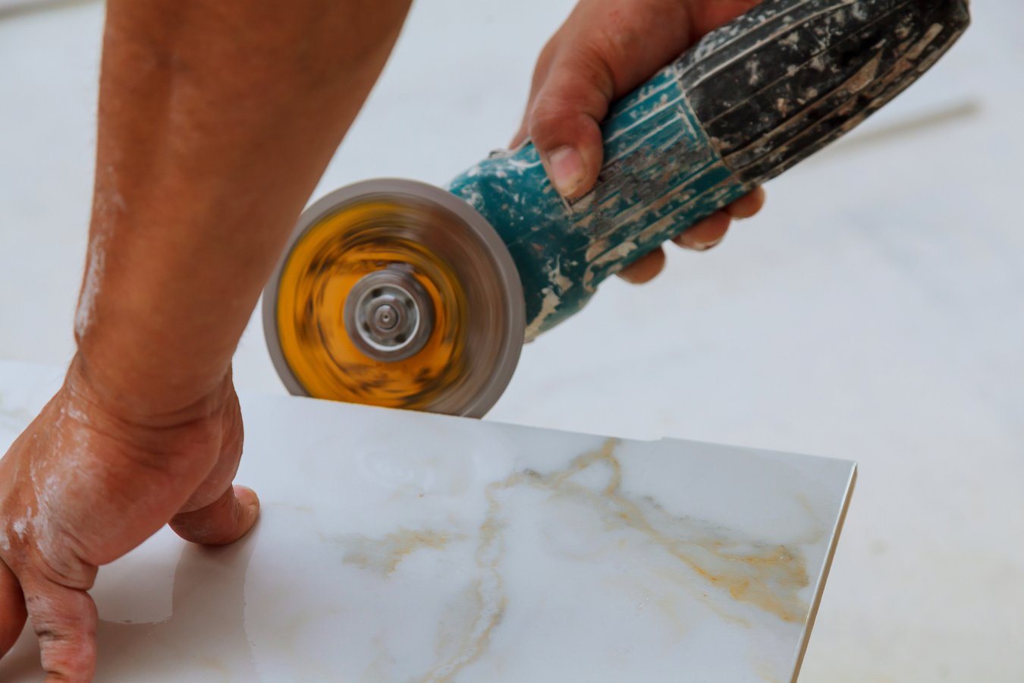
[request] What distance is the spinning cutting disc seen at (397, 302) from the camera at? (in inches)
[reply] Depth: 25.5 in.
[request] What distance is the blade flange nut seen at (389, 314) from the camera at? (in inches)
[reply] Depth: 25.5 in.
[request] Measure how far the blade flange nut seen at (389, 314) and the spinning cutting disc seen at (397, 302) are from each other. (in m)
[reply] Around 0.006 m, point to point.
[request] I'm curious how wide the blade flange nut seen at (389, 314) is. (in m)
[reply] Around 0.041 m across.
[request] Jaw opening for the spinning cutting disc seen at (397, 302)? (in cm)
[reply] I'd put it at 11.4 cm.
